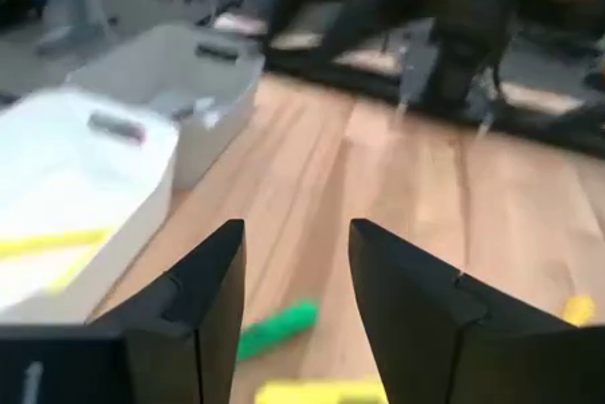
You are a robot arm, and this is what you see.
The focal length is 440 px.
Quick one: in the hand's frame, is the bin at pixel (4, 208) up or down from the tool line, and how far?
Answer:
down: 10.0 cm
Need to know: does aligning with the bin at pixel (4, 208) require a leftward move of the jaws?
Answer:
yes
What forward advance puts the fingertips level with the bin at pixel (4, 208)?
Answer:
22.7 cm
